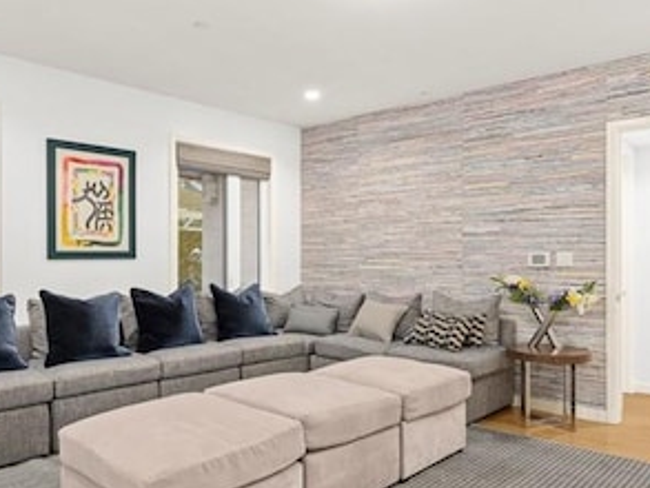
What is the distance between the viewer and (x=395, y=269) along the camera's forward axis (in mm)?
5548

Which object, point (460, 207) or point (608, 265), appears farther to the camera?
point (460, 207)

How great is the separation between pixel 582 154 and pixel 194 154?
314cm

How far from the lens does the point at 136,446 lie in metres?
2.06

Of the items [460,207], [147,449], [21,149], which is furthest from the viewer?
[460,207]

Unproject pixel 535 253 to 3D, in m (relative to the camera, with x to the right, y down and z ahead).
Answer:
(1.59, 0.09, 4.62)

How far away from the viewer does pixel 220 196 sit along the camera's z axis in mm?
5773

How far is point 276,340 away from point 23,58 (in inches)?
111

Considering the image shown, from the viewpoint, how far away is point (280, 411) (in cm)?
255

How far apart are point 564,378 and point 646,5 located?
2496 mm

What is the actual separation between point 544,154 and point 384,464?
9.23ft

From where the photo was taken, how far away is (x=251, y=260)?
19.7 feet

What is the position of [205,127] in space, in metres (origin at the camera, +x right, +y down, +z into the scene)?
(-1.10, -1.05, 5.39)

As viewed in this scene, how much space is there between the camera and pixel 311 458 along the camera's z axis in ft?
8.14

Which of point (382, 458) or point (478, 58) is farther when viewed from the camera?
point (478, 58)

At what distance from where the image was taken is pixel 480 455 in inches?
135

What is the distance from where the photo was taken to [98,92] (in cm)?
457

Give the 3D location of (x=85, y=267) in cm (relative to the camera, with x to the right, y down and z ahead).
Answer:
(-184, 19, 440)

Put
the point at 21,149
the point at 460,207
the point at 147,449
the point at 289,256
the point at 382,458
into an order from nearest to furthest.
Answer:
the point at 147,449
the point at 382,458
the point at 21,149
the point at 460,207
the point at 289,256

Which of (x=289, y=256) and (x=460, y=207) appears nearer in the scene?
(x=460, y=207)

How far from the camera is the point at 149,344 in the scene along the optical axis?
4.23 m

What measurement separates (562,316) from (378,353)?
138 centimetres

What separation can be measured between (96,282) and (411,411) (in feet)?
8.87
